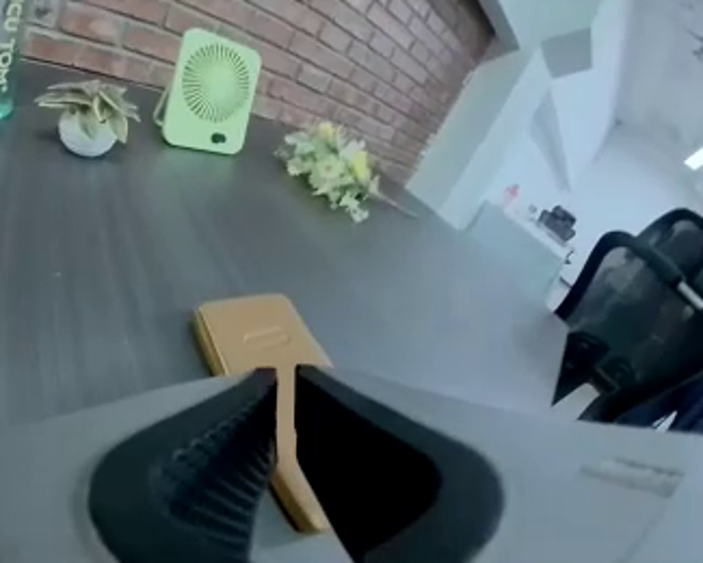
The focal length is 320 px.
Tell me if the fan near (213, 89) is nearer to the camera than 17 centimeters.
Nope.
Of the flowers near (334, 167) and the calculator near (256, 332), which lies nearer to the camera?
calculator
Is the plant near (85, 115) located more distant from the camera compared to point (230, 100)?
Nope.
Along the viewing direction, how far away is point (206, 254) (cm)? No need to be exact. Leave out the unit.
27
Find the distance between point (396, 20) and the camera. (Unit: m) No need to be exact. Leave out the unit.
0.76
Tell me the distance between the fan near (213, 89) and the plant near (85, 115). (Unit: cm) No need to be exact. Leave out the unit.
21
